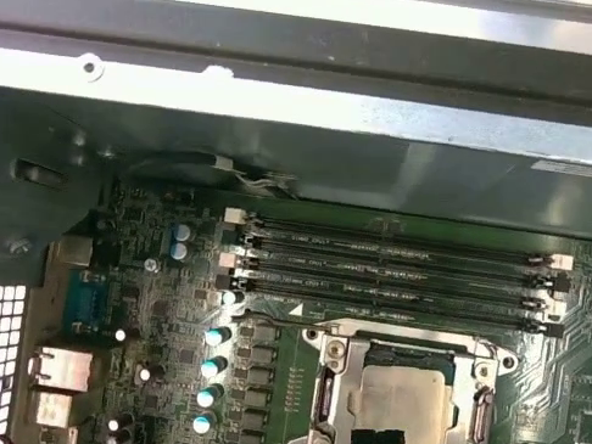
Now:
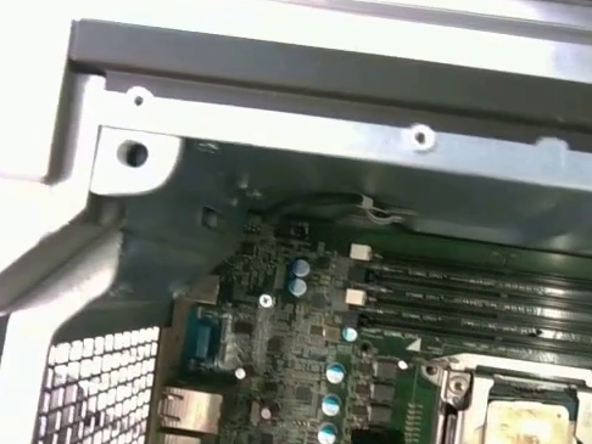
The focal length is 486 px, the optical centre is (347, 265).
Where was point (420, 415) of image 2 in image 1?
[301, 379]
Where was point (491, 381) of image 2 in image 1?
[367, 345]
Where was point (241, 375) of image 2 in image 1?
[121, 337]
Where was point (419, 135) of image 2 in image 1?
[89, 64]
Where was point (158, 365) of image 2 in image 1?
[27, 324]
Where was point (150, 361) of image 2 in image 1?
[14, 319]
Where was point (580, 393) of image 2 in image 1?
[457, 358]
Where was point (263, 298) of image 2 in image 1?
[148, 262]
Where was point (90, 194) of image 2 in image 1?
out of view
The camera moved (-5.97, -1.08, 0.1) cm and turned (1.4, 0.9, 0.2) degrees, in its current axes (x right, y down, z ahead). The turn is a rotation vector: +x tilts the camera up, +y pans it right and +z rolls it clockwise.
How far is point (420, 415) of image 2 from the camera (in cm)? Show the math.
In image 1: (301, 379)
Lens distortion: small
Without the rotation = (301, 379) rotated by (-1.4, -0.9, -0.2) degrees = (293, 392)
Shift in x = 293 - 420 = -127 px
Pixels from centre = 293 - 347 = -54 px
Depth = (focal length * move right - pixels from centre * move ahead) / shift = (486 * (-5.97) - (-54) * 0.1) / (-127) = (-2901.42 - (-5.4)) / (-127) = -2896.02 / (-127) = 22.8 cm
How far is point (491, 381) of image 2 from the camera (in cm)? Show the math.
In image 1: (367, 345)
Lens distortion: small
Without the rotation = (367, 345) rotated by (-1.4, -0.9, -0.2) degrees = (360, 357)
Shift in x = 360 - 491 = -131 px
Pixels from centre = 360 - 347 = 13 px
Depth = (focal length * move right - pixels from centre * move ahead) / shift = (486 * (-5.97) - 13 * 0.1) / (-131) = (-2901.42 - 1.3) / (-131) = -2902.72 / (-131) = 22.2 cm
